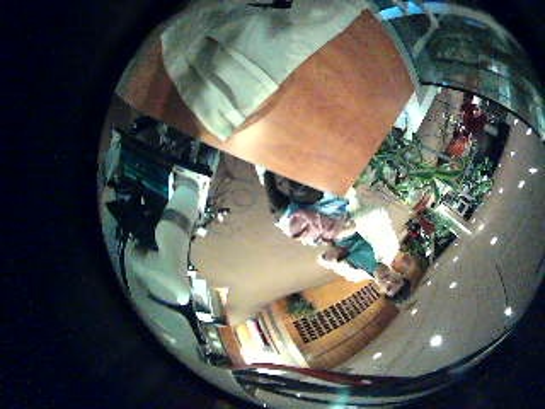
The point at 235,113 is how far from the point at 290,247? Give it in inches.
79.9

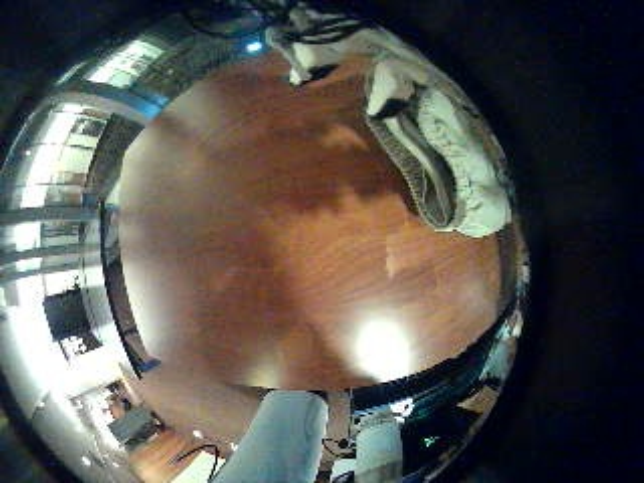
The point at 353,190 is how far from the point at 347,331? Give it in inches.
5.5

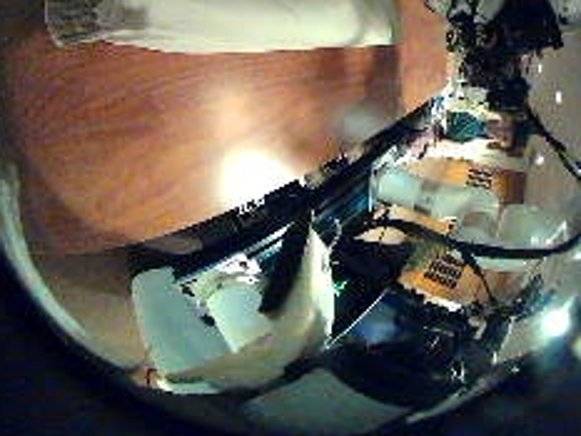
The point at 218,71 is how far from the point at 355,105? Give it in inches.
8.1

